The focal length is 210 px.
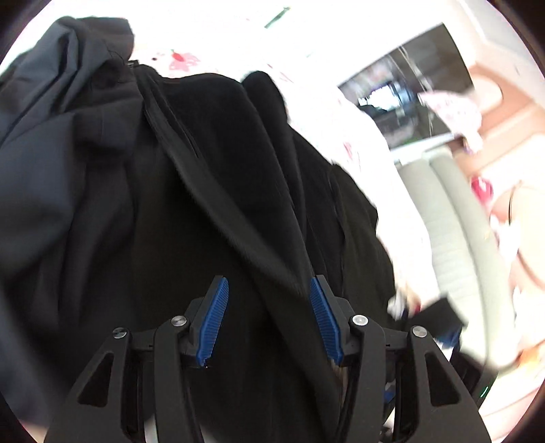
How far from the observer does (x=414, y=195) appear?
1.221 meters

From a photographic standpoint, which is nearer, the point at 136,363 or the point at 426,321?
the point at 136,363

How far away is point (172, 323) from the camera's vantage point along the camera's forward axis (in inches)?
2.70

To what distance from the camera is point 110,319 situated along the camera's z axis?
0.317 feet

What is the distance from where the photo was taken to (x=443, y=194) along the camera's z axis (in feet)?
3.528

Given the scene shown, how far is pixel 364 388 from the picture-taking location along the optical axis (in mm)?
40

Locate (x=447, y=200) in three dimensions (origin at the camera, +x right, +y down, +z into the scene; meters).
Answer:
(1.205, -0.175, 1.033)

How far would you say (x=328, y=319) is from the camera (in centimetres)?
8.2

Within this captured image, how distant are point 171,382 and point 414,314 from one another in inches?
23.26

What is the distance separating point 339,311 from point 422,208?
4.774ft

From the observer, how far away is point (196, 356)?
59 millimetres

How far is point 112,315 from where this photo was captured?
0.099 metres

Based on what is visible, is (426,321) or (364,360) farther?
(426,321)

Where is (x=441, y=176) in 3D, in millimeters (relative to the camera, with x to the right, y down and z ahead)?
(1290, -372, 1146)

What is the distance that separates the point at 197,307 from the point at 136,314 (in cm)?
6.6
